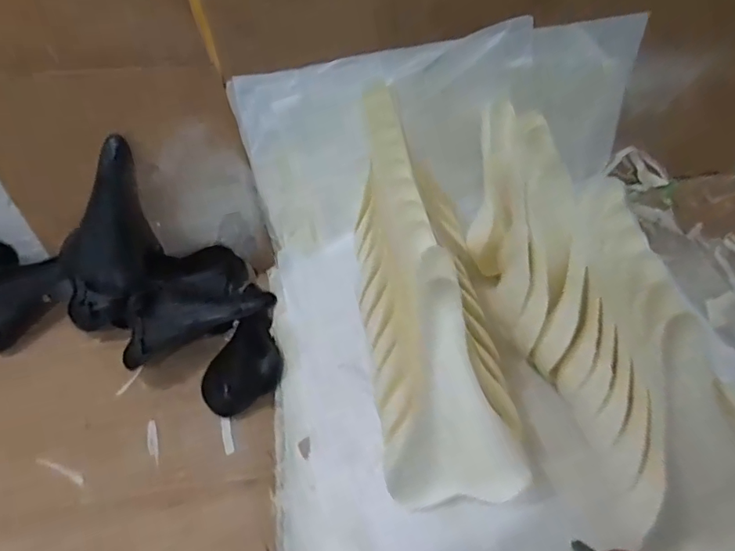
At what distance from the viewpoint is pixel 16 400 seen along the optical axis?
2.878 feet

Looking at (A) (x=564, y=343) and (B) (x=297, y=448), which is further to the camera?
(B) (x=297, y=448)

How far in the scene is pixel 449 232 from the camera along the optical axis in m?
0.706

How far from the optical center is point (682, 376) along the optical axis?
0.499m

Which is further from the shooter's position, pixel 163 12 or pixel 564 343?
pixel 163 12

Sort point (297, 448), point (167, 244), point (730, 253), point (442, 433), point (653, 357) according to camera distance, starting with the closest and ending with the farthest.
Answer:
1. point (653, 357)
2. point (442, 433)
3. point (297, 448)
4. point (730, 253)
5. point (167, 244)

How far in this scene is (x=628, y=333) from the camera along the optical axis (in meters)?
0.535

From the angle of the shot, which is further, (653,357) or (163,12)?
(163,12)

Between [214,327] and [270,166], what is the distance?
1.021 ft

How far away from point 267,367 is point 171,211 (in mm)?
332

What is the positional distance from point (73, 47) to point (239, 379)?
1.790 feet

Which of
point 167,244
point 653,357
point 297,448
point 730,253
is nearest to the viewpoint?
point 653,357

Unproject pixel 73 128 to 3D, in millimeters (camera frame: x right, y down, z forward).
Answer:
(-457, -229, 766)

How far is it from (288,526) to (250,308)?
0.350 m

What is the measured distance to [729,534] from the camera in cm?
48.8

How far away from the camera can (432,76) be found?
27.58 inches

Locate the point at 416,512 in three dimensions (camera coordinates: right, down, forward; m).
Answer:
(0.057, 0.273, 0.566)

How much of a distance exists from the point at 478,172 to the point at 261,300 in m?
0.411

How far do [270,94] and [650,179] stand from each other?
2.137 feet

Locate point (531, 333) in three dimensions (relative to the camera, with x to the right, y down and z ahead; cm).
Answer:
(20.7, 7.3, 62.3)

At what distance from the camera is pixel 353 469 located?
61.7cm

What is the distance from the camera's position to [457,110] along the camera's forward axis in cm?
73.1

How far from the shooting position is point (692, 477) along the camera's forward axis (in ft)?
1.609
